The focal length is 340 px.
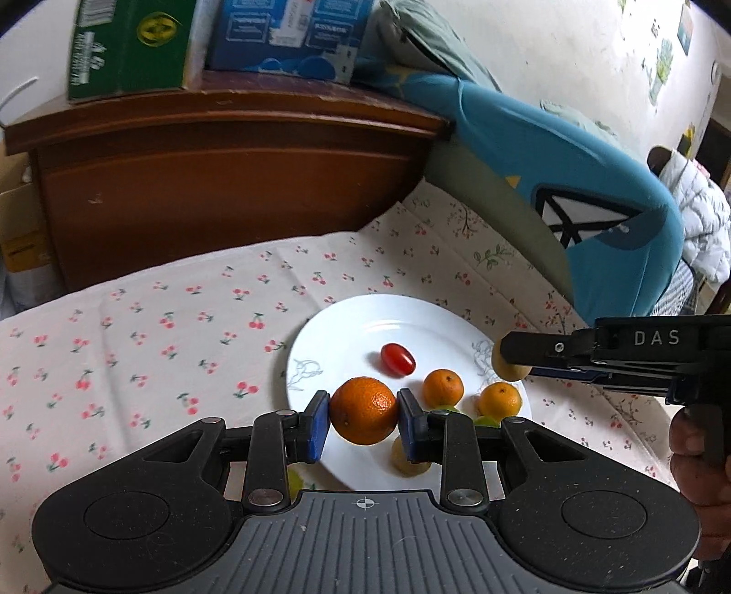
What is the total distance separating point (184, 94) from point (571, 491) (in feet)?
1.090

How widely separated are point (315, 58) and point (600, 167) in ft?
1.417

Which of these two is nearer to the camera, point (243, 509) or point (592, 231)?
point (243, 509)

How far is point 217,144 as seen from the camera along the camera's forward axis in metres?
0.271

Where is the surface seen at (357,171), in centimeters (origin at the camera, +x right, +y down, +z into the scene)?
(-1.0, -16.8, 37.4)

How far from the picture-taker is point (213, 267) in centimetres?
30.8

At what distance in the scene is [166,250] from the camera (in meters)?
0.321

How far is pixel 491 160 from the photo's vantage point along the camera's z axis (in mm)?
335

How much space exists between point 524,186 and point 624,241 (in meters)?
0.121

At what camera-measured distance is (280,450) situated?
0.262 feet

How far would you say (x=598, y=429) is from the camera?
0.916 feet

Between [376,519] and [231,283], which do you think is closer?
[376,519]

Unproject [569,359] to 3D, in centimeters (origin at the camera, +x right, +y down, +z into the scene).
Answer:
(10.0, 2.2, 14.6)

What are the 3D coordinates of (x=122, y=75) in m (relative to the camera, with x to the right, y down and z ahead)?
(-0.200, -0.196, 0.171)

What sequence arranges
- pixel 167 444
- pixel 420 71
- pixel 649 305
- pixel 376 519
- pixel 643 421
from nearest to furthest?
1. pixel 376 519
2. pixel 167 444
3. pixel 649 305
4. pixel 643 421
5. pixel 420 71

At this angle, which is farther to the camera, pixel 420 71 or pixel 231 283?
pixel 420 71

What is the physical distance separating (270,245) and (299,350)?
15.2 centimetres

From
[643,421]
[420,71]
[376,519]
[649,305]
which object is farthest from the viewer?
[420,71]

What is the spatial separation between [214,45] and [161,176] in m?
0.325

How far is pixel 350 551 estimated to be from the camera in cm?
4.7

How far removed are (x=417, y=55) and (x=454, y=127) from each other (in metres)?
0.144

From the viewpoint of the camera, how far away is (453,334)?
1.050ft

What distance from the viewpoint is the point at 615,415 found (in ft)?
0.907
